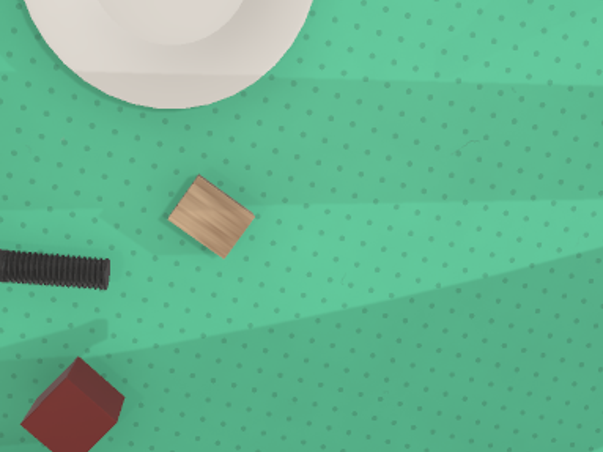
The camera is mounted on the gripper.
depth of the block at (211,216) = 39.1 cm.
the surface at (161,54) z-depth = 38.9 cm.
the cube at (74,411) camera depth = 37.6 cm.
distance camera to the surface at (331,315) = 43.1 cm.
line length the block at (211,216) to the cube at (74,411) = 13.8 cm.
